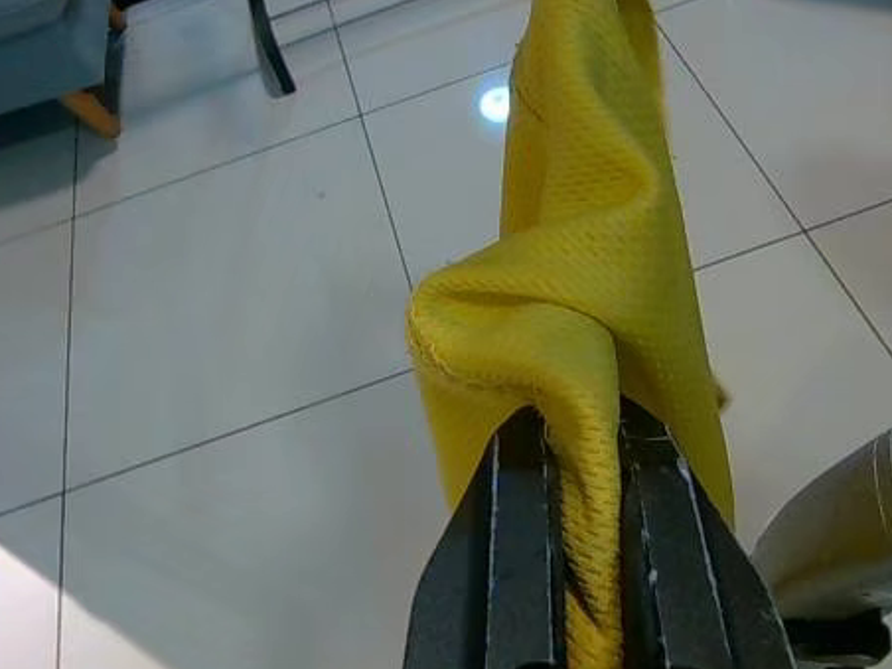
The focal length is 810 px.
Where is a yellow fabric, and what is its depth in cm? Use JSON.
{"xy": [571, 316], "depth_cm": 10.2}
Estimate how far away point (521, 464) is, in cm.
8.2
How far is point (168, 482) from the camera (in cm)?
108.0
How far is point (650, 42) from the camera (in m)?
0.17
